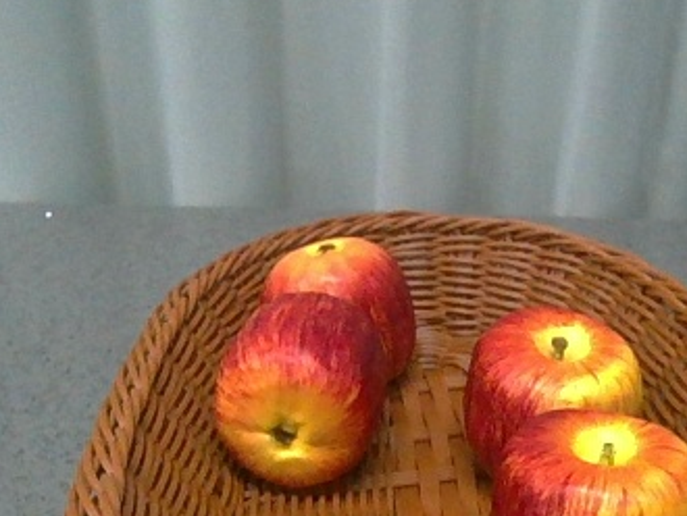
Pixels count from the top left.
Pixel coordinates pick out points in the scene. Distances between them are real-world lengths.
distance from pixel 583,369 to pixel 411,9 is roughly 37.9 cm
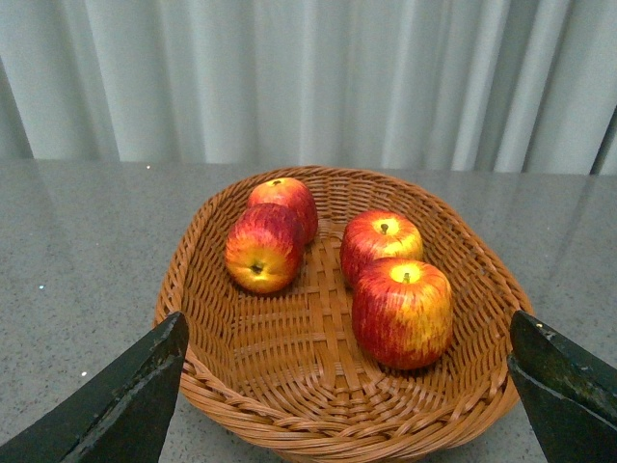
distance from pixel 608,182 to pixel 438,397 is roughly 57.6 cm
